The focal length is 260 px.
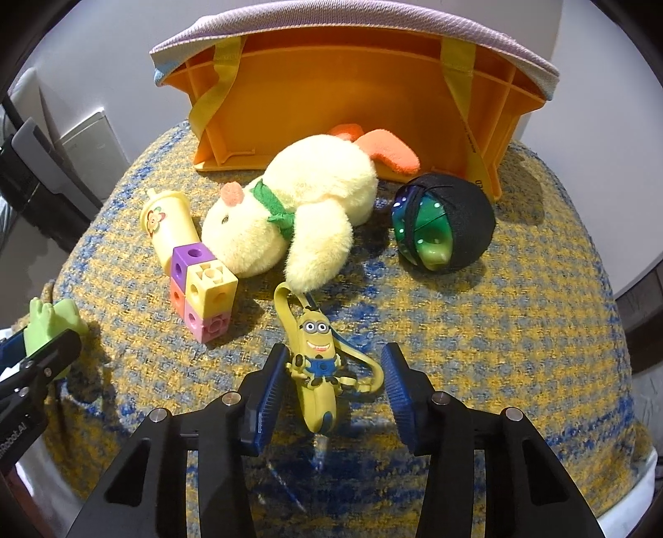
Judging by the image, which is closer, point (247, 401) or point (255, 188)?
point (247, 401)

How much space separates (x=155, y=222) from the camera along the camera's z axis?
141 mm

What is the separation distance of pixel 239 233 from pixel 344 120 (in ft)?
0.388

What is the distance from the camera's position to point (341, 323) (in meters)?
0.139

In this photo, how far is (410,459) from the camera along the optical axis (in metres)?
0.095

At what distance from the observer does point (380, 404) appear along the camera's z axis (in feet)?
0.370

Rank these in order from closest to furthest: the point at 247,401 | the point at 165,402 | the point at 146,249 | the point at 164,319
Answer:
the point at 247,401, the point at 165,402, the point at 164,319, the point at 146,249

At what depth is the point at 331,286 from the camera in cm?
15.2

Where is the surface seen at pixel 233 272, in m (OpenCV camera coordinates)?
(-0.052, 0.001, 0.128)

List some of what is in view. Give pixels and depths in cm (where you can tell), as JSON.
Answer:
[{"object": "yellow-blue woven cloth", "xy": [518, 331], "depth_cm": 13.1}, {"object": "yellow plush chick", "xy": [297, 206], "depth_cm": 13.1}, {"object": "purple bag", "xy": [352, 21]}, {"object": "yellow toy cup", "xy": [168, 229], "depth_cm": 13.8}, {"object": "black-and-green ball", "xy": [445, 223], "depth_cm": 11.9}, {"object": "orange crate", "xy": [343, 102], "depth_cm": 15.5}]

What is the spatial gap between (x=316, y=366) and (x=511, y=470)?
0.266ft

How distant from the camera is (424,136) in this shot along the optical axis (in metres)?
0.166

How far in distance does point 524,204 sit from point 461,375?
7.24 inches

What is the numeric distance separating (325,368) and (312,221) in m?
0.069

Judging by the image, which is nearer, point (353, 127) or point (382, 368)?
point (382, 368)

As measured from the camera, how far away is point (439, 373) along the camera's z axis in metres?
0.121

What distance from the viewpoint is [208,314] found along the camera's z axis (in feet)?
0.373

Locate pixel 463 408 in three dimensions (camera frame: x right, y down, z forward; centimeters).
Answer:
(4.3, 4.4, 6.5)
